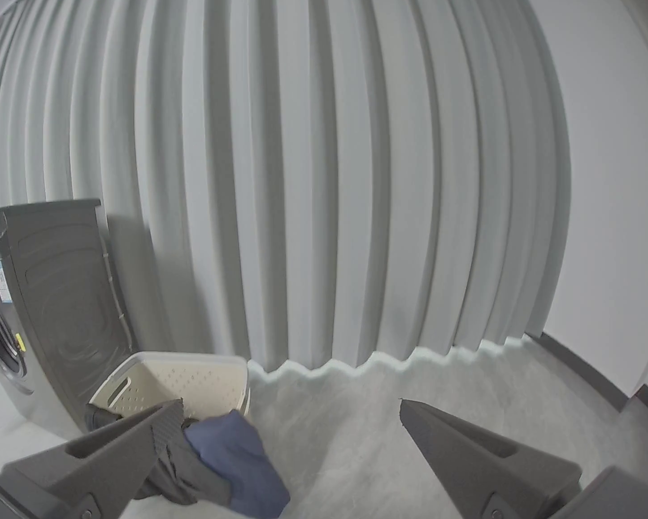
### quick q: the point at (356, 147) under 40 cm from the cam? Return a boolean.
False

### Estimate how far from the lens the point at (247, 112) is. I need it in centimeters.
72.3 cm

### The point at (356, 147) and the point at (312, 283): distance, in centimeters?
53.0 cm

